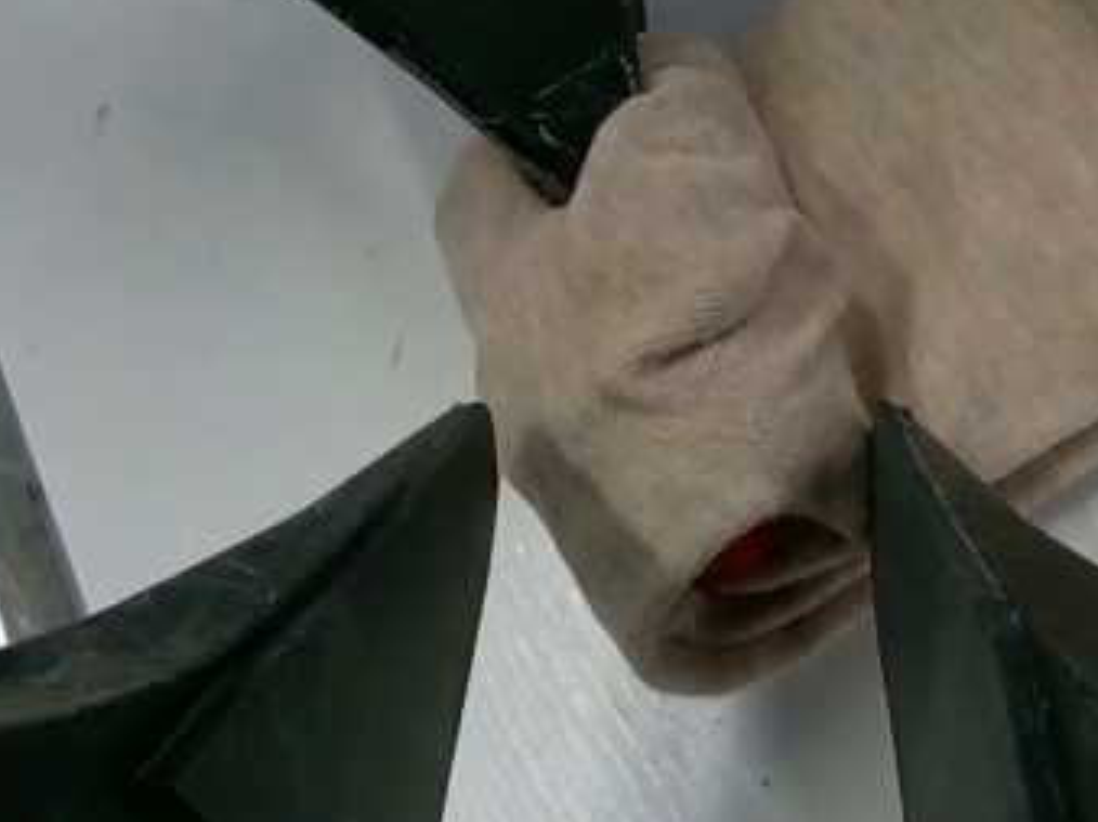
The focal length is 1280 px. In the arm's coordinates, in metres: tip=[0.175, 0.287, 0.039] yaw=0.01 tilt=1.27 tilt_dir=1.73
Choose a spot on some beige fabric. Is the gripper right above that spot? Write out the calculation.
Beige fabric: at (989, 193)
Where the gripper would land: (676, 443)
Gap right in the image ≈ 0.032 m
Gap up in the image ≈ 0.036 m
Image right, in the arm's axes = (cos(yaw), sin(yaw)) = (cos(0.01), sin(0.01)) = (1.000, 0.010)
Image up, in the arm's axes = (-sin(yaw), cos(yaw)) = (-0.010, 1.000)
Move = gap right * image right + gap up * image up = 0.032 * (1.000, 0.010) + 0.036 * (-0.010, 1.000) = (0.032, 0.036) m
Goal = tip + move = (0.175, 0.287) + (0.032, 0.036) = (0.207, 0.323) m
Length of the move = sqrt(0.032^2 + 0.036^2) = 0.048 m
Lined up (within 0.02 m)? 0.048 >= 0.02, so no
